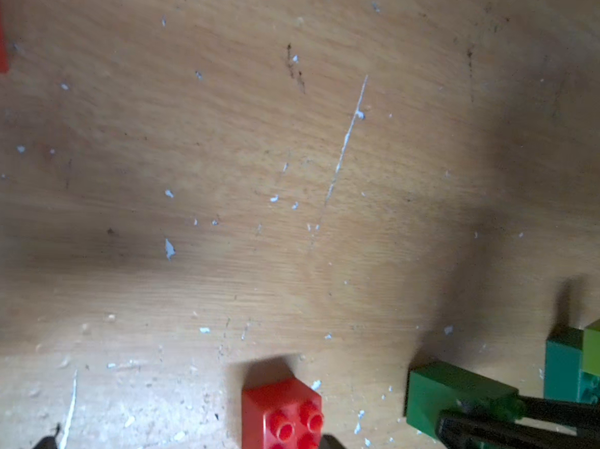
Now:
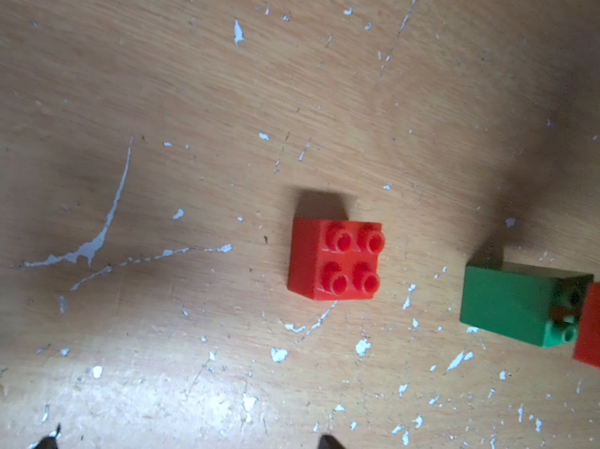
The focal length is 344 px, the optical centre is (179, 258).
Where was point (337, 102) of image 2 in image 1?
[272, 279]
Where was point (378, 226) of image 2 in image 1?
[318, 403]
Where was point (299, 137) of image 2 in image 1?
[239, 320]
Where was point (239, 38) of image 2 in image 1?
[171, 253]
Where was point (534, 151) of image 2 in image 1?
[465, 263]
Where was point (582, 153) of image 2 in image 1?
[510, 251]
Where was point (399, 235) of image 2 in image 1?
[345, 373]
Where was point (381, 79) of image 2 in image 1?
[312, 247]
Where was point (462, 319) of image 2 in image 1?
[411, 424]
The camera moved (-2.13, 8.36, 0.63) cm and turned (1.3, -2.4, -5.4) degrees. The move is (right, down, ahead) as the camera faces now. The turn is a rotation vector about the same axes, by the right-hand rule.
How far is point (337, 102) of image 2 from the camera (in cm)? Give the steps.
Same point in image 1: (272, 279)
Lens distortion: small, but non-square pixels can throw off triangulation
Estimated depth ≈ 15.5 cm
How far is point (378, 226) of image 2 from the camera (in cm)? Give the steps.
Same point in image 1: (318, 403)
Lens distortion: small, but non-square pixels can throw off triangulation
Estimated depth ≈ 14.8 cm
